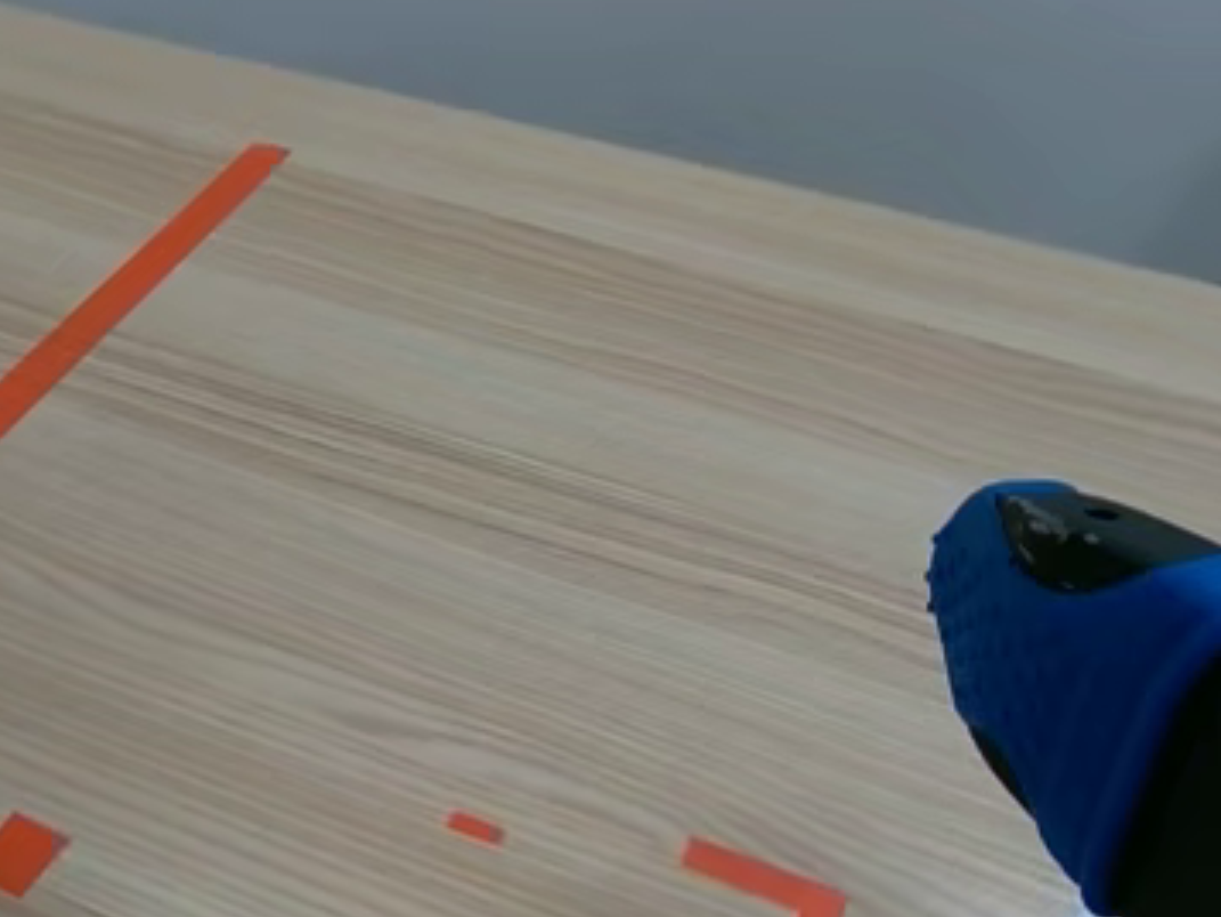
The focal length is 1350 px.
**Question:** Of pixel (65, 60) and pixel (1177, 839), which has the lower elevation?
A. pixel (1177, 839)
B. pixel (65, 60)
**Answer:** B.

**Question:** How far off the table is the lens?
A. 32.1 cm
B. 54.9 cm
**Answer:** A.

